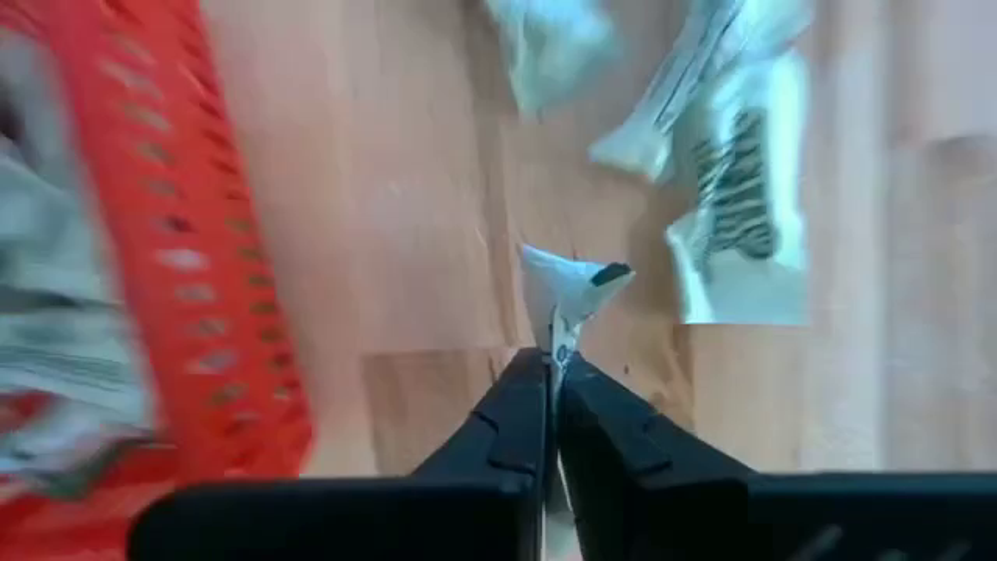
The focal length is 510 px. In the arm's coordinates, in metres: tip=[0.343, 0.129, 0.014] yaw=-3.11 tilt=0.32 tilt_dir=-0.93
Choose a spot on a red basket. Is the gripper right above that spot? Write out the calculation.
Red basket: at (126, 44)
Where the gripper would land: (564, 345)
Offset right in the image ≈ -0.081 m
Offset up in the image ≈ 0.065 m
Image right, in the arm's axes = (cos(yaw), sin(yaw)) = (cos(-3.11), sin(-3.11)) = (-1.000, -0.032)
Image up, in the arm's axes = (-sin(yaw), cos(yaw)) = (0.032, -1.000)
Move = offset right * image right + offset up * image up = -0.081 * (-1.000, -0.032) + 0.065 * (0.032, -1.000) = (0.083, -0.062) m
Target = tip + move = (0.343, 0.129) + (0.083, -0.062) = (0.426, 0.067) m
Distance to move = sqrt(0.083^2 + (-0.062)^2) = 0.104 m
Lined up (within 0.02 m)? 0.104 >= 0.02, so no
